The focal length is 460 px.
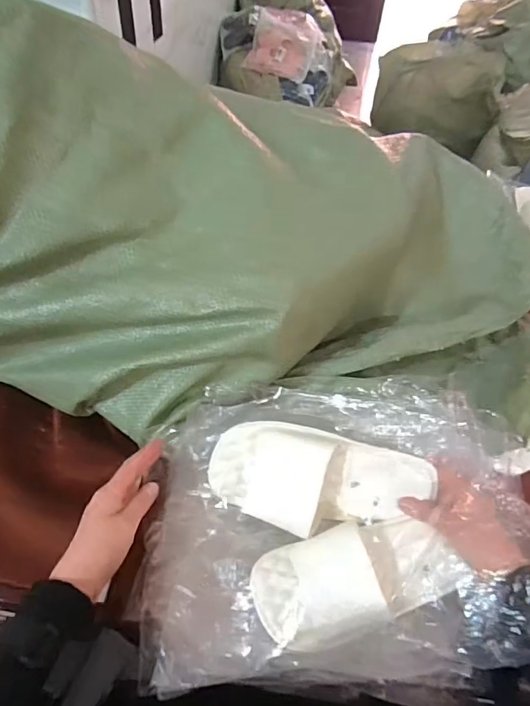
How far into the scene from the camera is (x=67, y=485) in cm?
52.2

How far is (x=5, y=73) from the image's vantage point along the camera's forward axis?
0.420 metres

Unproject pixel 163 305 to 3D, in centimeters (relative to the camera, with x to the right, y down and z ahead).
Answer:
(-10.7, -5.0, 48.2)

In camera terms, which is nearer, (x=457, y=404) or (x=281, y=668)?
(x=281, y=668)

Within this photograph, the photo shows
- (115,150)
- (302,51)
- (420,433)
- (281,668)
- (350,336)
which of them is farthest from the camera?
(302,51)

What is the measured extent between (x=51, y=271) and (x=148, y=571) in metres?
0.331

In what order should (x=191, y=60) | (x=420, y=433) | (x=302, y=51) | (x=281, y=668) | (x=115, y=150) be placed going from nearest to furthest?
1. (x=281, y=668)
2. (x=115, y=150)
3. (x=420, y=433)
4. (x=191, y=60)
5. (x=302, y=51)

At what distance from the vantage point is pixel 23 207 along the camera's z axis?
1.527 ft

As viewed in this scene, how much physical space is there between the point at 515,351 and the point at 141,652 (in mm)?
631

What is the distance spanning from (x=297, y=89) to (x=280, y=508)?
90.26 inches

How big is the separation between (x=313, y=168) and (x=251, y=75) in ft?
6.647

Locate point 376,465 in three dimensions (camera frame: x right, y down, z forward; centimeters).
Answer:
(12.1, 12.2, 49.4)

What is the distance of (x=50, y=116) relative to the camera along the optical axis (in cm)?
45.0

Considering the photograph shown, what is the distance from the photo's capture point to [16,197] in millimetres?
459

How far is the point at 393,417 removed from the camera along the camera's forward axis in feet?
1.789

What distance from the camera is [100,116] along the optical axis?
0.486 metres

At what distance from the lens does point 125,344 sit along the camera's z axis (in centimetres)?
53.2

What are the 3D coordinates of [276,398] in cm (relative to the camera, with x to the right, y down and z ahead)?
(1.4, 5.5, 54.9)

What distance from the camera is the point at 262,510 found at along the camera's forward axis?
47.0 cm

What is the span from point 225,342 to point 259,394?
8.5 centimetres

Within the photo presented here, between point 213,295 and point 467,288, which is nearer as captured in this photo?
point 213,295

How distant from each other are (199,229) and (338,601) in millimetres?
419

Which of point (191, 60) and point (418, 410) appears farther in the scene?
point (191, 60)
